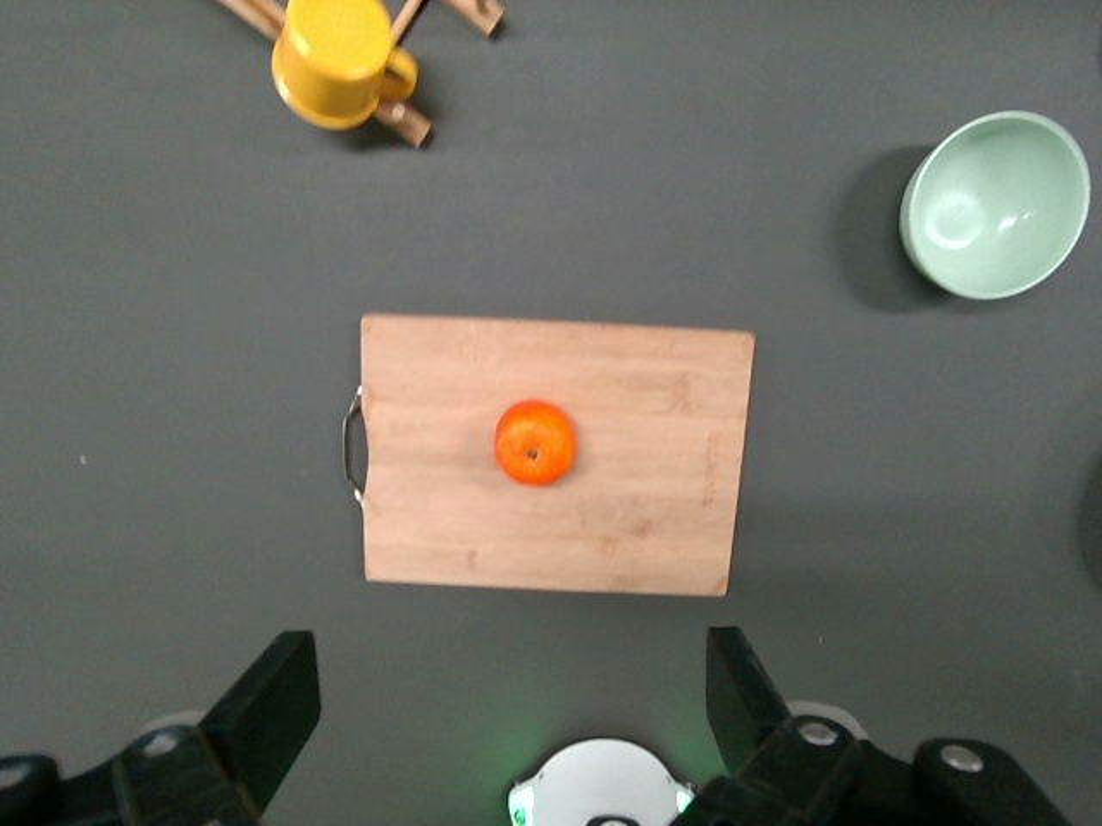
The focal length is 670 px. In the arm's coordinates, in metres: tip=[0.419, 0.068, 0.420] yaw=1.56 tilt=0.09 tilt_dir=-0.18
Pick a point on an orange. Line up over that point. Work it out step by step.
Orange: at (534, 437)
Going straight down, the gripper lands at: (550, 412)
Offset right in the image ≈ -0.013 m
Offset up in the image ≈ -0.016 m
Image right, in the arm's axes = (cos(yaw), sin(yaw)) = (cos(1.56), sin(1.56)) = (0.011, 1.000)
Image up, in the arm's axes = (-sin(yaw), cos(yaw)) = (-1.000, 0.011)
Move = offset right × image right + offset up × image up = -0.013 × (0.011, 1.000) + (-0.016) × (-1.000, 0.011) = (0.016, -0.013) m
Goal = tip + move = (0.419, 0.068) + (0.016, -0.013) = (0.435, 0.055) m
Length of the move = √(0.016² + (-0.013)²) = 0.021 m
Lined up to begin with (within 0.02 m)? 0.021 ≥ 0.02, so no
